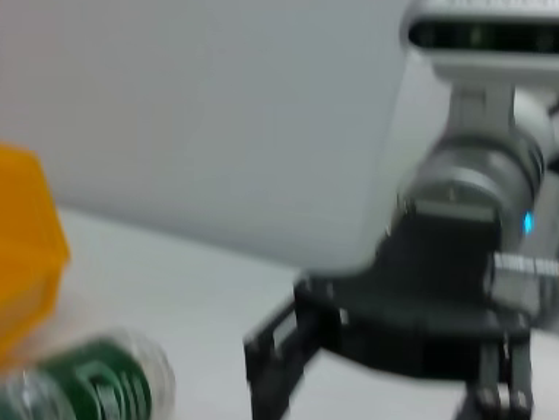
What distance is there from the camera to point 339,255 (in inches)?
33.72

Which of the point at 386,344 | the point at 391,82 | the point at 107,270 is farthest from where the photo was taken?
the point at 391,82

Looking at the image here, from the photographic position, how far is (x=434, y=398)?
615 millimetres

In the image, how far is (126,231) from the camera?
822 millimetres

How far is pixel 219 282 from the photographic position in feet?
2.438

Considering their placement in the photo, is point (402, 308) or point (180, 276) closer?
point (402, 308)

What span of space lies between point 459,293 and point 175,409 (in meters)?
0.200

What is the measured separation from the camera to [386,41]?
0.806 metres

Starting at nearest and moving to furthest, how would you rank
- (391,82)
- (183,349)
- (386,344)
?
(386,344) → (183,349) → (391,82)

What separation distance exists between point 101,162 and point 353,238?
254mm

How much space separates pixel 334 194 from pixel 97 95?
0.806 ft

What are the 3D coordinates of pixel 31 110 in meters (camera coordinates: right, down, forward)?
(-0.241, -0.097, 0.846)

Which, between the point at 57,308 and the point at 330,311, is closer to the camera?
the point at 330,311

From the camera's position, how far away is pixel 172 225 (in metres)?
0.864

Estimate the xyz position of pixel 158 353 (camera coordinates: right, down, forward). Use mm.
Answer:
(-62, 73, 451)

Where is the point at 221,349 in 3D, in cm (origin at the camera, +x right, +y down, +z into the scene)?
(-4.0, 9.5, 61.0)

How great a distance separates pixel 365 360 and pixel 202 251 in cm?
44.4

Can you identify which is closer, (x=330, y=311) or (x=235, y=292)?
(x=330, y=311)

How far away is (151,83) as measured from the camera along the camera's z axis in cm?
83.1

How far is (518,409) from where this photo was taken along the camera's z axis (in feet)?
1.092

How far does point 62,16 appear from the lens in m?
0.821

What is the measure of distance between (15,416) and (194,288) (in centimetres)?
35.5

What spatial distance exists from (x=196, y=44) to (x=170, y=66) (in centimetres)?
3.3
